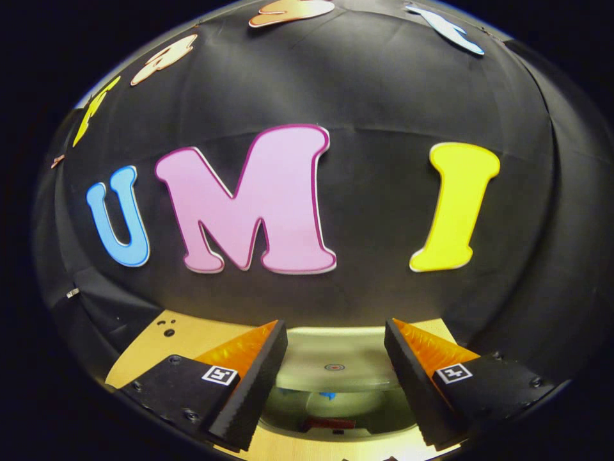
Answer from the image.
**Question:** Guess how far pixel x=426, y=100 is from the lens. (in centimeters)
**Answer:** The depth is 23.1 cm.

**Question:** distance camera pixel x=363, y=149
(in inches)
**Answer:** Somewhere near 11.3 in.

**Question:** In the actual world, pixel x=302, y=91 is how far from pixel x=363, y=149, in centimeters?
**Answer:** Estimated: 15.0 cm.

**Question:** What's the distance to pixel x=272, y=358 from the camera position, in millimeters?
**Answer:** It's 101 mm away.

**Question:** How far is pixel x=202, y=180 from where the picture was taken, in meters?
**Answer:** About 0.333 m from the camera.

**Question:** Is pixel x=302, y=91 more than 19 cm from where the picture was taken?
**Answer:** yes

